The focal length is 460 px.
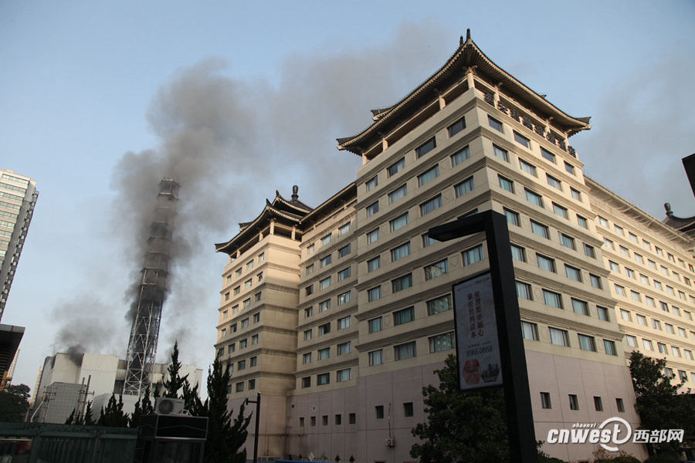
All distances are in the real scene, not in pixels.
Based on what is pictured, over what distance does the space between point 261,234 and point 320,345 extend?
17971mm

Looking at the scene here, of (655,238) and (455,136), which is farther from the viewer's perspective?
(655,238)

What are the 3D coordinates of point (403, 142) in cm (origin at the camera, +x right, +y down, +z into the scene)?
(491, -782, 4050)

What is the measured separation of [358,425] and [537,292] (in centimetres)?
1722

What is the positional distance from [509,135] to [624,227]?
2279 centimetres

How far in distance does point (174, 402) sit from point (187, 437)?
154cm

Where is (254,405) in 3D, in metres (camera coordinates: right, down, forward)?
(-10.38, 19.43, 51.56)

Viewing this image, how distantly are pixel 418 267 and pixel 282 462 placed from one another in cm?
2158

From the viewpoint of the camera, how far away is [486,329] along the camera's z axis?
8664 millimetres

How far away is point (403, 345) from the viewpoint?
115ft

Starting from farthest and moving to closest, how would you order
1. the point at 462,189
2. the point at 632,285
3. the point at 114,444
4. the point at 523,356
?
the point at 632,285
the point at 462,189
the point at 114,444
the point at 523,356

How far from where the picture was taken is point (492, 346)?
8453mm

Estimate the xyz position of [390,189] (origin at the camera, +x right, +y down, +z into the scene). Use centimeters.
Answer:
(378, -372, 4081)

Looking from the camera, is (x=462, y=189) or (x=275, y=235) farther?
(x=275, y=235)

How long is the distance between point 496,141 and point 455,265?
988 centimetres

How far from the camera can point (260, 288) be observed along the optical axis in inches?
2170

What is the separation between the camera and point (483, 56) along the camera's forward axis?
35.9 meters

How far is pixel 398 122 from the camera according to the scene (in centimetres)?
4338

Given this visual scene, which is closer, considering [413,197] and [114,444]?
[114,444]

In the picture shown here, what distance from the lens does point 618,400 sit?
3284 centimetres

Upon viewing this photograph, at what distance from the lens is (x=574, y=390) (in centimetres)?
2981

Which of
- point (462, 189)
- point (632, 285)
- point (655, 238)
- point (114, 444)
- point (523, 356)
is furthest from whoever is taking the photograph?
point (655, 238)

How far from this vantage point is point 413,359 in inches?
1319
